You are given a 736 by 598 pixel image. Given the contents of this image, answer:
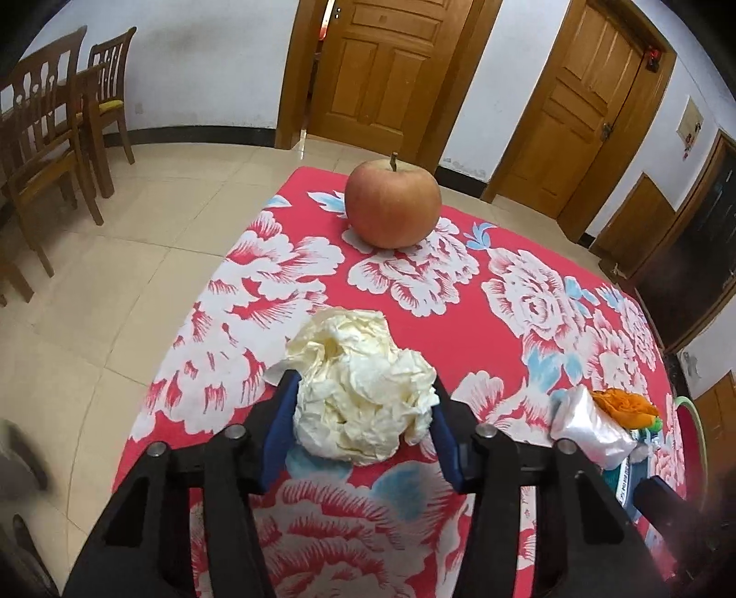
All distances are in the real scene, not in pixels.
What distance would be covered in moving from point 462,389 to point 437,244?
0.128m

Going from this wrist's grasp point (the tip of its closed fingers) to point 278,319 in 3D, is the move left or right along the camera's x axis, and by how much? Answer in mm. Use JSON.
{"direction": "left", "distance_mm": 47}

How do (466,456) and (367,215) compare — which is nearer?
(466,456)

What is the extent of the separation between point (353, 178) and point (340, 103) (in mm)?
1805

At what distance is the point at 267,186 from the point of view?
3.944 ft

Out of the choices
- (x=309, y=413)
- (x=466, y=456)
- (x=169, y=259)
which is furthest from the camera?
(x=169, y=259)

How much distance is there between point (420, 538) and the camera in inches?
3.63

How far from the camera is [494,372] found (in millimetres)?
160

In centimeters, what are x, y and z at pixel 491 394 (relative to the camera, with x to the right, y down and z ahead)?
(7.5, 5.3, 14.9)

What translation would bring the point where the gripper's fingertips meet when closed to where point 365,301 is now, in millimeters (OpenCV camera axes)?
(1, -37, 41)

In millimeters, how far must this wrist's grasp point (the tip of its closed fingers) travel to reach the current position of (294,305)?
59

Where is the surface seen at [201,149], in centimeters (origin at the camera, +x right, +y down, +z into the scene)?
(-100.9, -95.9, 134.4)

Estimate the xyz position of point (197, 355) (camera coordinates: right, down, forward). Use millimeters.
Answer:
(-84, 25, 123)

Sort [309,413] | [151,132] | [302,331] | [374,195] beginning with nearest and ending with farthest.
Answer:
[309,413] < [302,331] < [374,195] < [151,132]

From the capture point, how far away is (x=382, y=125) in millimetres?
1553

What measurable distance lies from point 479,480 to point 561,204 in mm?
2506

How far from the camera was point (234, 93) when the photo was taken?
117.2 centimetres

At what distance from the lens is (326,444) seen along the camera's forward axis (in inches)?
3.74

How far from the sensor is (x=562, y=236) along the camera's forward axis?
1750 mm

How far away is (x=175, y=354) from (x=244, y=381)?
0.133 feet

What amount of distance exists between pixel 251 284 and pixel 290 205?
92 mm

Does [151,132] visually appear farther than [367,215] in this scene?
Yes

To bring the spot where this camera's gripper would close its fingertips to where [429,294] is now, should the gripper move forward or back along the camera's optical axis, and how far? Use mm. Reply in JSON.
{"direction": "forward", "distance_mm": 58}

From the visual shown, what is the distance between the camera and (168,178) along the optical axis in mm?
1110

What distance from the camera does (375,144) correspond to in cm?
165.8

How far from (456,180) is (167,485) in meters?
1.835

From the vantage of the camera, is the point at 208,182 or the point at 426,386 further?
the point at 208,182
